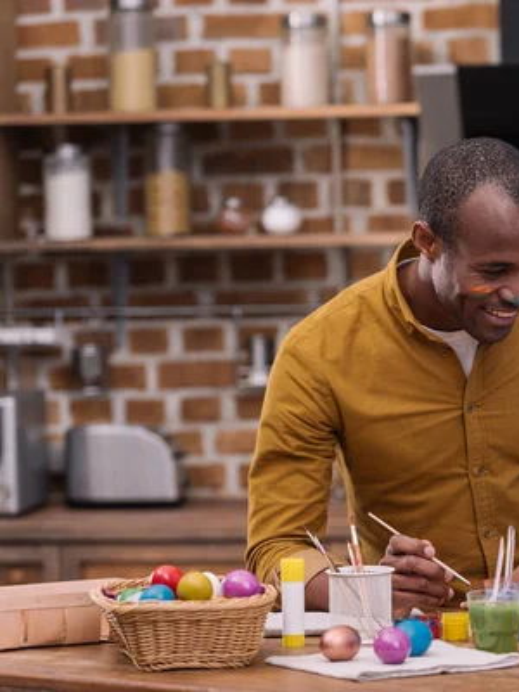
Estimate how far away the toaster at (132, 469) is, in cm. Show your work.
Edge pixels: (64, 465), (181, 465)
Real size ≈ 30.9 cm
Apparent size = 181 - 64 = 117 px
Focal length ≈ 2860 px
Depth = focal length × real size / apparent size = 2860 × 30.9 / 117 = 755.3 cm
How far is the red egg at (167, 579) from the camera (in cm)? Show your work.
Edge pixels: (152, 571), (179, 581)
Real size ≈ 3.8 cm
Apparent size = √((179 - 152)² + (581 - 571)²) = 29 px
Depth = focal length × real size / apparent size = 2860 × 3.8 / 29 = 374.8 cm
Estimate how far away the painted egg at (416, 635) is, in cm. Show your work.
Edge pixels: (406, 618), (424, 653)
Real size ≈ 5.1 cm
Apparent size = √((424 - 406)² + (653 - 618)²) = 39 px
Depth = focal length × real size / apparent size = 2860 × 5.1 / 39 = 374.0 cm
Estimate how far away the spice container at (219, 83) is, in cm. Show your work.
Edge pixels: (218, 58), (220, 109)
Real size ≈ 13.5 cm
Apparent size = √((220 - 218)² + (109 - 58)²) = 51 px
Depth = focal length × real size / apparent size = 2860 × 13.5 / 51 = 757.1 cm
